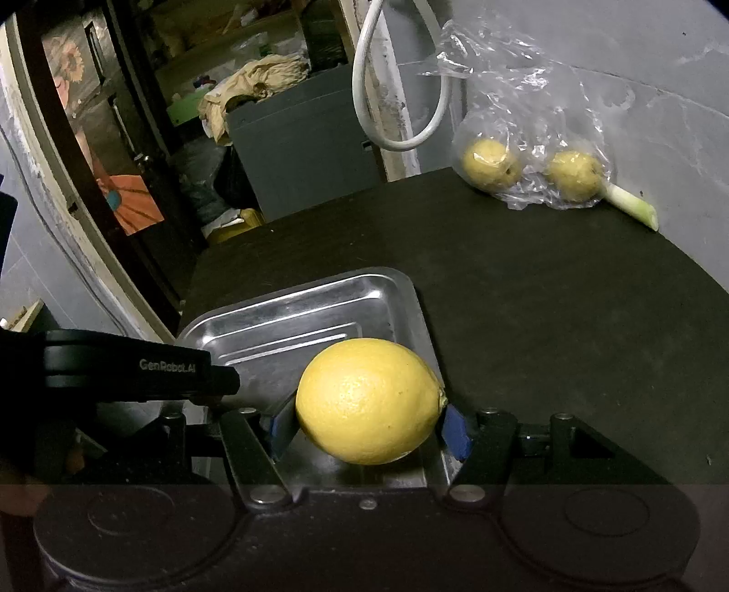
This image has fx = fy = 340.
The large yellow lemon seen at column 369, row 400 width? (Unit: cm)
5.3 centimeters.
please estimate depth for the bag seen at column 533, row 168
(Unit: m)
0.297 meters.
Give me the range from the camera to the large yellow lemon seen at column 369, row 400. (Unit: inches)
4.4 inches.
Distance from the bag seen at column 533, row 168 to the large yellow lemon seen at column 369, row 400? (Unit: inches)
12.1 inches.
